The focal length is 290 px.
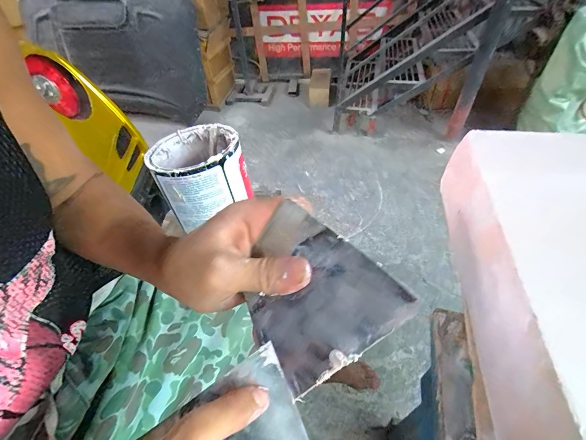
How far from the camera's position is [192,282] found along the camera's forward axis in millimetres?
184

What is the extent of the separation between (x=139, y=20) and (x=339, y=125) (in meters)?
1.642

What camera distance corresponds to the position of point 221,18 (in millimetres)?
2326

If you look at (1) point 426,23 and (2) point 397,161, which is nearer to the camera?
(2) point 397,161

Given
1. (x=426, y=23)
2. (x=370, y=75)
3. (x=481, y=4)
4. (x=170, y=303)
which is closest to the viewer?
(x=170, y=303)

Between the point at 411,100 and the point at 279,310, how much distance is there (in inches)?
103.93

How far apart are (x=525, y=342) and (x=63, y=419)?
423 mm

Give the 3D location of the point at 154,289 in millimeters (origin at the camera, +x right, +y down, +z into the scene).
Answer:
(-178, 89, 372)

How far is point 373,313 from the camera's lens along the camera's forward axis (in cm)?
16.1

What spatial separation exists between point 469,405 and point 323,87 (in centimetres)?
264.1

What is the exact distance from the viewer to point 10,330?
0.780 ft

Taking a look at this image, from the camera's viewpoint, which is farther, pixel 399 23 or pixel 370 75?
pixel 370 75

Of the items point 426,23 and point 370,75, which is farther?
point 370,75

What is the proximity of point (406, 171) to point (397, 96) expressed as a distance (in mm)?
821

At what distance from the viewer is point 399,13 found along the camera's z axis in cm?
222.0

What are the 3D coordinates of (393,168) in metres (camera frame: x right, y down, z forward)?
(0.651, -0.334, 1.871)

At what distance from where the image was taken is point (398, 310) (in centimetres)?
15.2

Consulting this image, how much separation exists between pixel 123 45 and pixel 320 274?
2722 millimetres

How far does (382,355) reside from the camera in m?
1.102

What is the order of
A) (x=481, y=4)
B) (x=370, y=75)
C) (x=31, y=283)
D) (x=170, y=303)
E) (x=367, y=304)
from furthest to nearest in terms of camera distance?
(x=370, y=75) → (x=481, y=4) → (x=170, y=303) → (x=31, y=283) → (x=367, y=304)

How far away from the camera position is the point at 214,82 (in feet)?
8.401

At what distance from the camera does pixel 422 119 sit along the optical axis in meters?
2.382

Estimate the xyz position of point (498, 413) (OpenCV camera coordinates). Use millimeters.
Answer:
(215, 202, 303)
